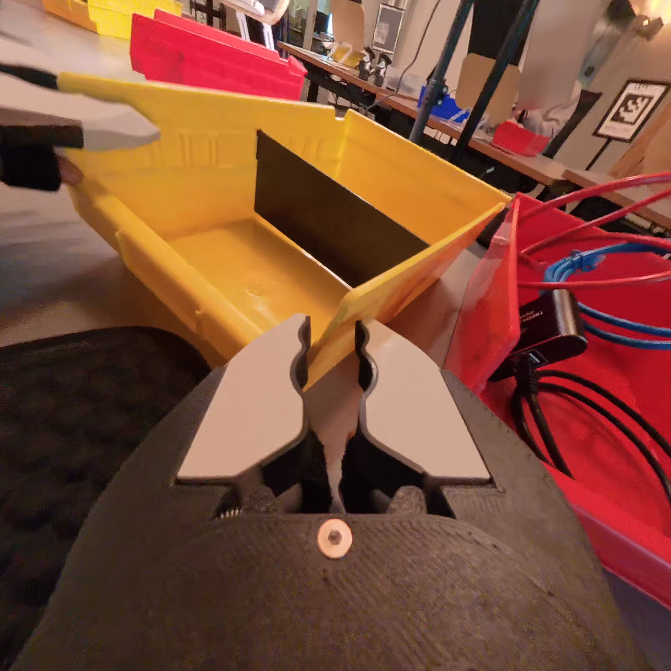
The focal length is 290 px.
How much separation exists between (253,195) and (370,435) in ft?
0.963

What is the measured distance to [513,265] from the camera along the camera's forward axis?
0.170 meters

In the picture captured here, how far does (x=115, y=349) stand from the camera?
155 millimetres

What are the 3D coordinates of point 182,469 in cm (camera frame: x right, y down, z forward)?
(-3.4, 3.0, 6.4)

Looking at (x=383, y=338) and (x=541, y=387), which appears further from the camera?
(x=541, y=387)

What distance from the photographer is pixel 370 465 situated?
0.238 ft

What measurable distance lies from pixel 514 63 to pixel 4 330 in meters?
2.028

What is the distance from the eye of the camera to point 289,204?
27.3cm

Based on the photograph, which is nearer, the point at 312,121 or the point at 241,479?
the point at 241,479

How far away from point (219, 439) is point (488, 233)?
0.512 meters

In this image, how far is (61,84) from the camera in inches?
6.42

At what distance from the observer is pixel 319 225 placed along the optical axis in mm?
261

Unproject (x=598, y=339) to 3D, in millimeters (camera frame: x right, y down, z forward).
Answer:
(305, 5, 339)

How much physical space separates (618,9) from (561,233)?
6.061m

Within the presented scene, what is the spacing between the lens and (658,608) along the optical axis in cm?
16.2

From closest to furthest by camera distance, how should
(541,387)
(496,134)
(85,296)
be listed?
(85,296), (541,387), (496,134)

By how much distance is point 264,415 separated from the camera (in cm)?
7.7

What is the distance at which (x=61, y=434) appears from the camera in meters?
0.122

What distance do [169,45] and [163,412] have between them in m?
0.651

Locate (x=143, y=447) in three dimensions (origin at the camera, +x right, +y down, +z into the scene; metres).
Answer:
(-0.045, 0.026, 0.069)

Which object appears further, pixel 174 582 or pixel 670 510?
pixel 670 510

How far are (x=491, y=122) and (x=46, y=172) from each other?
208.0 centimetres

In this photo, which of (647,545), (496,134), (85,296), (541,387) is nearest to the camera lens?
(647,545)
